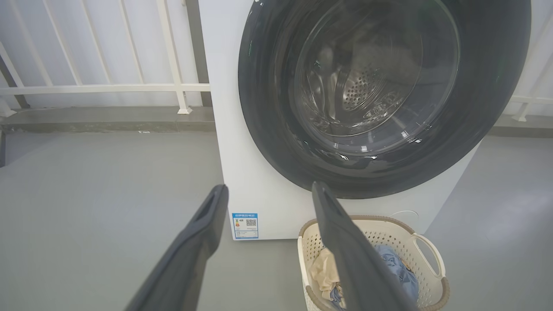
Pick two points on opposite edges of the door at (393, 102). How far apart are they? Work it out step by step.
Physical span ~ 47.1 cm
Edges: (240, 102), (507, 102)
Span in the image = 507 - 240 = 267 px
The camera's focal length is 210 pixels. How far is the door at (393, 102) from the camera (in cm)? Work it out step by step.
Depth = focal length * physical span / span in the image = 210 * 47.1 / 267 = 37.0 cm
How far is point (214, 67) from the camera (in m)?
0.347
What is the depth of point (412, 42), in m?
0.368
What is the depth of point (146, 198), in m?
0.736
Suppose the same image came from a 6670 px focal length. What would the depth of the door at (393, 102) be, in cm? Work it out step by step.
Depth = focal length * physical span / span in the image = 6670 * 47.1 / 267 = 1176.6 cm
